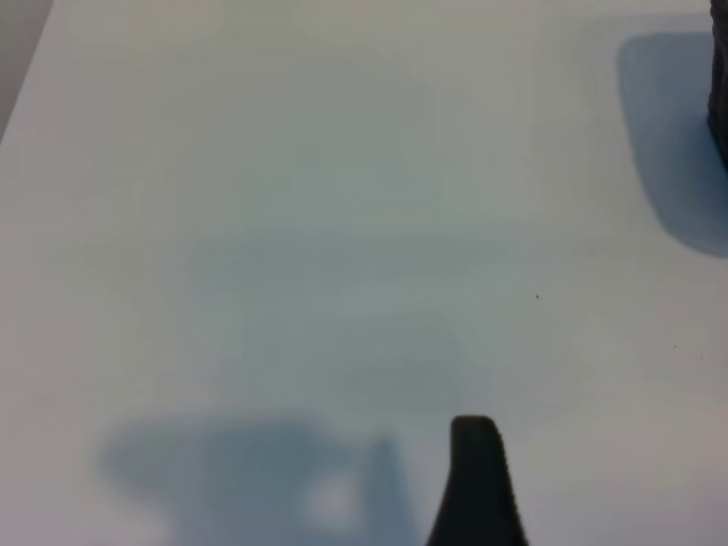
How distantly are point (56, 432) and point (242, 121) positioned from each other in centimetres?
15.3

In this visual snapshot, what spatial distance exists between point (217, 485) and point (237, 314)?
0.203 ft

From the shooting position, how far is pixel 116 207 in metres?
0.253

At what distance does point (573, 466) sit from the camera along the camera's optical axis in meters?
0.196

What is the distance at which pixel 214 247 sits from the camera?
243 millimetres

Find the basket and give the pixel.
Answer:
(722, 90)

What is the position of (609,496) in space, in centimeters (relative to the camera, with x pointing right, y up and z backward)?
(7.7, -7.7, -19.1)

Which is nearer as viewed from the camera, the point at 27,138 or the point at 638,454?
the point at 638,454

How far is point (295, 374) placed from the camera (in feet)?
0.702

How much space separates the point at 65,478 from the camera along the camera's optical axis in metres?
0.197

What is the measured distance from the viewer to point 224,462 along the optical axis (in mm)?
199

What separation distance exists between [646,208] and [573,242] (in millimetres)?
38

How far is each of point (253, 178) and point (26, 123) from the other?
0.114 m

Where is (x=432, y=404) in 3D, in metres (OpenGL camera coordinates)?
(0.022, -0.052, -0.208)

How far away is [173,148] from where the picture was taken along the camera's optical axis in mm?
270

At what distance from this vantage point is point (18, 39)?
31.2 cm

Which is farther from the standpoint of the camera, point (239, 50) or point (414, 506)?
point (239, 50)
